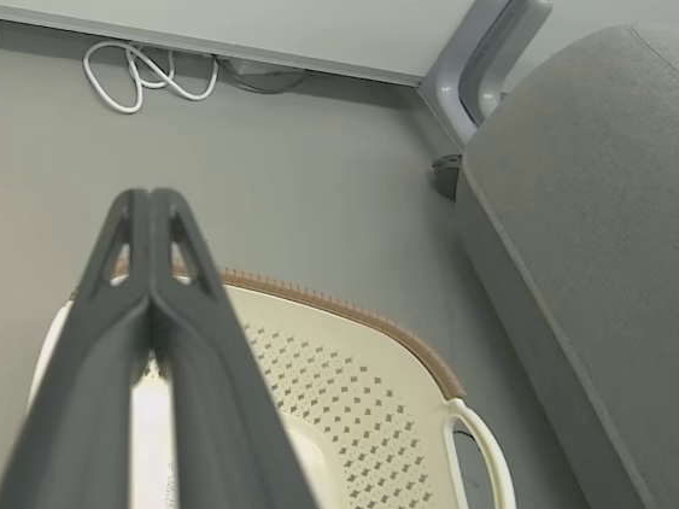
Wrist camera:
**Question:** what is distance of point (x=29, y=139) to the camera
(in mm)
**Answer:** roughly 630 millimetres

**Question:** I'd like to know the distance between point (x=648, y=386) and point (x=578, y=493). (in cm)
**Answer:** roughly 18.1 centimetres

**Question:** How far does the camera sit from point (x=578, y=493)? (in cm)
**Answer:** roughly 67.2 centimetres

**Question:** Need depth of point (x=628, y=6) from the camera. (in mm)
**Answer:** roughly 951 millimetres

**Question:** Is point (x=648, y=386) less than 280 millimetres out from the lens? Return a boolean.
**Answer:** false

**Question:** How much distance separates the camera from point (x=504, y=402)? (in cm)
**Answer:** roughly 70.9 centimetres

